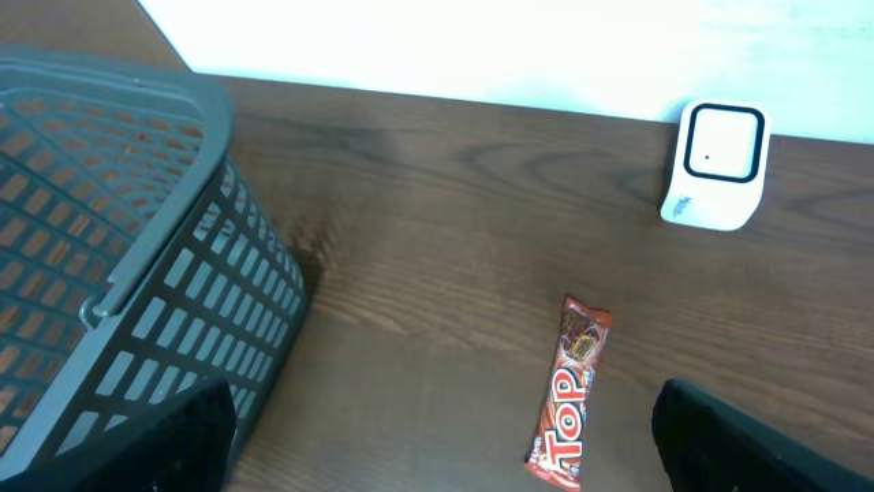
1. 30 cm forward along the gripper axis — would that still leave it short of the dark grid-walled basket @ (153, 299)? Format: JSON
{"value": false}
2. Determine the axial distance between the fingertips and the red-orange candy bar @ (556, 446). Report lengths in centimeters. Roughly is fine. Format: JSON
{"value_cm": 22}
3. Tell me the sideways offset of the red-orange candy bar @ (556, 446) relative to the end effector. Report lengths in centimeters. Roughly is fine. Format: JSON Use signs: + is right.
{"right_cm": 11}
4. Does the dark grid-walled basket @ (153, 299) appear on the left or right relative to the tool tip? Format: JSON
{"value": "left"}
